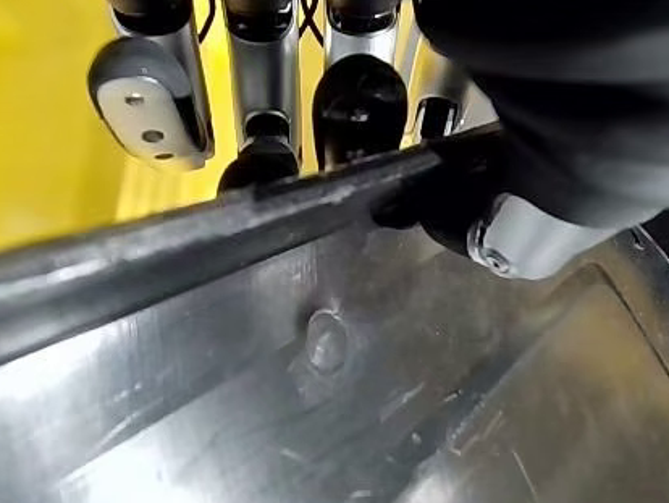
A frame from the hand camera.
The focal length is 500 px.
Point (601, 343) and point (259, 322): which is further from the camera? Reply in plain English. Point (601, 343) is further away.
Point (647, 348) closer than point (650, 194)? no
depth check: point (78, 253) vs point (186, 160), which is farther
Reply in plain English. Point (186, 160) is the farther one.
